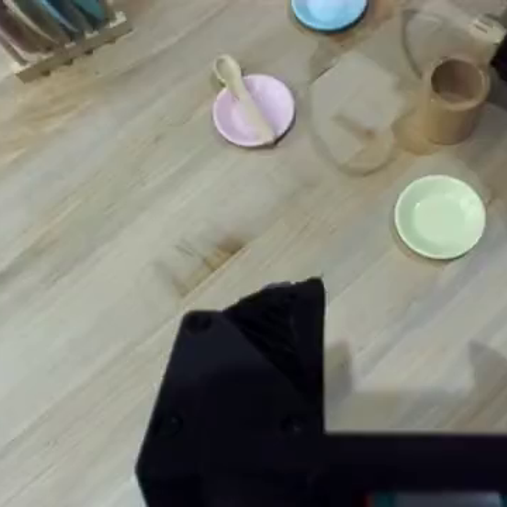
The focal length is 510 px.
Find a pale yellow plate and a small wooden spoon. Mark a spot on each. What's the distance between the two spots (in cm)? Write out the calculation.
Pale yellow plate: at (441, 218), depth ≈ 46.0 cm
Small wooden spoon: at (241, 96), depth ≈ 50.3 cm
Offset in the image plane ≈ 22.4 cm
Depth offset = 50.3 − 46.0 = 4.3 cm
Distance = √(offset in the image plane² + depth offset²) = √(22.4² + 4.3²) = 22.8 cm
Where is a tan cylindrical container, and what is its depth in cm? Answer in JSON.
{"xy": [454, 97], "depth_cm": 47.8}
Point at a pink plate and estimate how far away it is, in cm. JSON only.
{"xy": [272, 116], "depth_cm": 49.9}
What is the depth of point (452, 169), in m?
0.478
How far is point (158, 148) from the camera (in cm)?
50.2
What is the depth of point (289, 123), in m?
0.491
